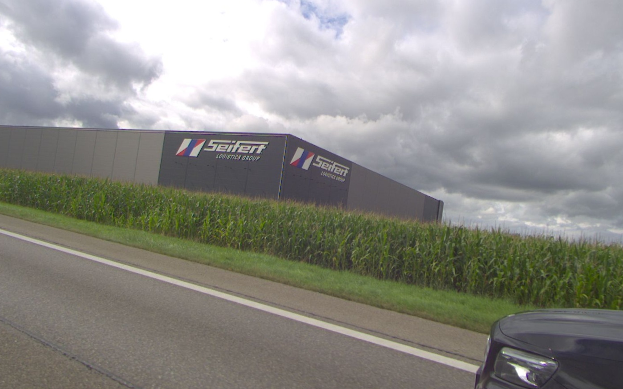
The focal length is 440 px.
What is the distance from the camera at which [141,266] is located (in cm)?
892

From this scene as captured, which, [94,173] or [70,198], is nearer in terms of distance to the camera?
[70,198]

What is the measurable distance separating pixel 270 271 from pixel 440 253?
488 centimetres

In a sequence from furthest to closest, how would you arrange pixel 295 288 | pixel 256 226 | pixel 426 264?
pixel 256 226 > pixel 426 264 > pixel 295 288

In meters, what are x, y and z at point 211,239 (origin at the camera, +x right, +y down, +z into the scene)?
(-3.73, 1.64, 16.55)

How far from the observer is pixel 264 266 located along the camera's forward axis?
10.6 meters

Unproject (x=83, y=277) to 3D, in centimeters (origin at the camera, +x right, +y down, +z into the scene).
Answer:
(-365, 128, 714)

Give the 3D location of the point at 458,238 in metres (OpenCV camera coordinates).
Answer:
(4.21, 1.23, 12.43)

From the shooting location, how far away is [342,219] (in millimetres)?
14865

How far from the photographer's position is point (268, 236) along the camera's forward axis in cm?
1507

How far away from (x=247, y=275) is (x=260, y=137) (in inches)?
2665

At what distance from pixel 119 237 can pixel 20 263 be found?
5.55 metres

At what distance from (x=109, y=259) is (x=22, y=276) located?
8.37 feet

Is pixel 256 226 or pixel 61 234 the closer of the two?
pixel 61 234

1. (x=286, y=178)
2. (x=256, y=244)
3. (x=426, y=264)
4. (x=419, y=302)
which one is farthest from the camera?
(x=286, y=178)

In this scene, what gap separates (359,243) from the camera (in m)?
14.7

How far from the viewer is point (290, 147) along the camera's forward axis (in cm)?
7342

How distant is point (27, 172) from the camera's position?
1145 inches

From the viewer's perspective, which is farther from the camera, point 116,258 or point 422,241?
point 422,241

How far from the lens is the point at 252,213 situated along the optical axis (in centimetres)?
1664

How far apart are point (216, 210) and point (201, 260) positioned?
7.43 meters

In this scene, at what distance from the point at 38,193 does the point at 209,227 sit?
12289 mm

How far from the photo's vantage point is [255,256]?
498 inches
